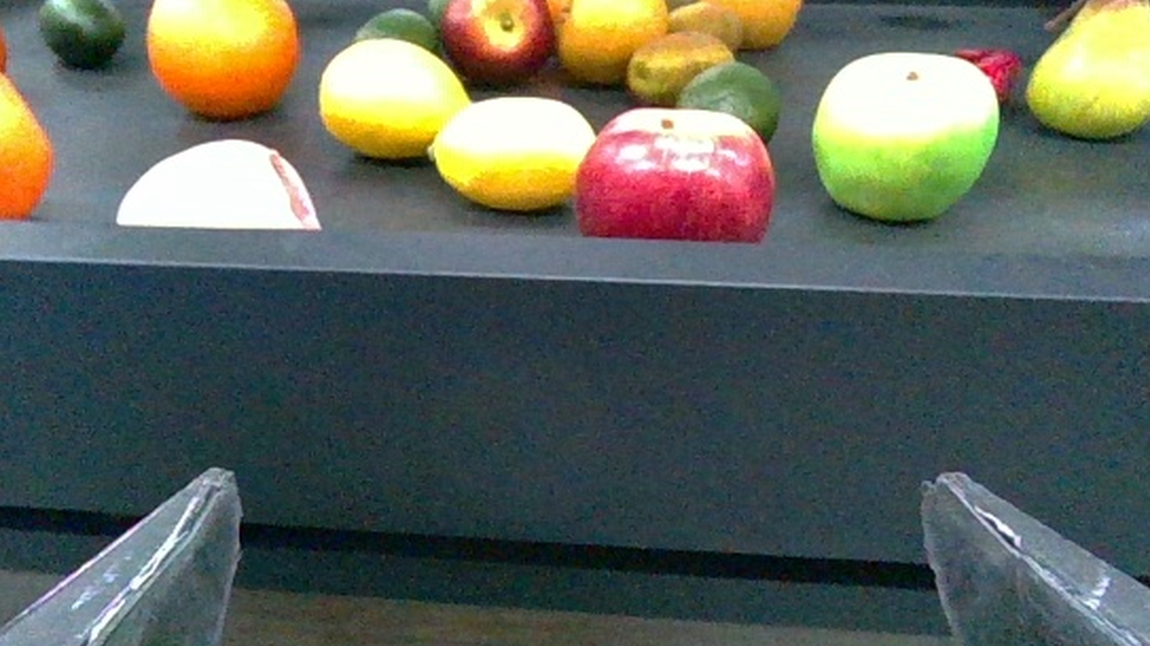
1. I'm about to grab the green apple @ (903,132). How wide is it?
8.1cm
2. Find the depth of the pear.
48.3cm
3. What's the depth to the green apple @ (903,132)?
36.7cm
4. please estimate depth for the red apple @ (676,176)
31.0cm
